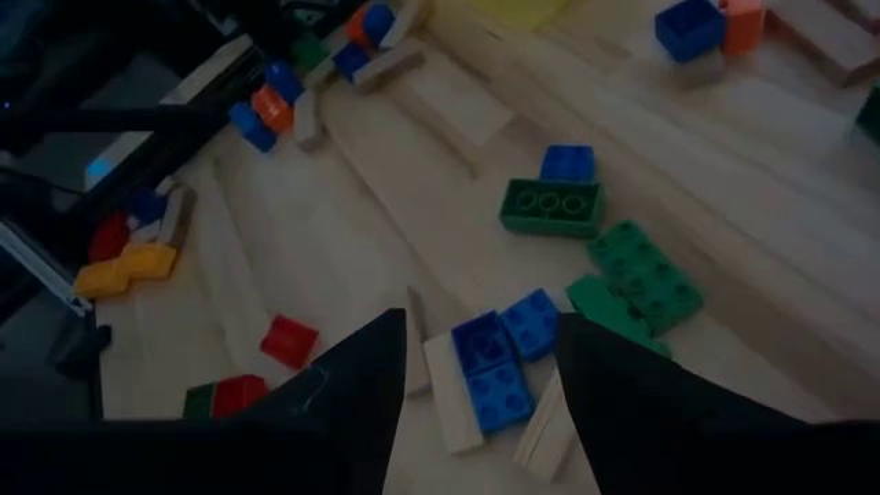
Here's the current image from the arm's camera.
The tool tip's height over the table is 18 cm.
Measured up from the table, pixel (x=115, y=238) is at 2 cm.
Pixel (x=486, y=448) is 0 cm above the table.
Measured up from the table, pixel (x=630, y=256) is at 2 cm.
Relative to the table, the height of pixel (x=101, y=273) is 2 cm.
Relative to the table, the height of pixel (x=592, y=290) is 3 cm.
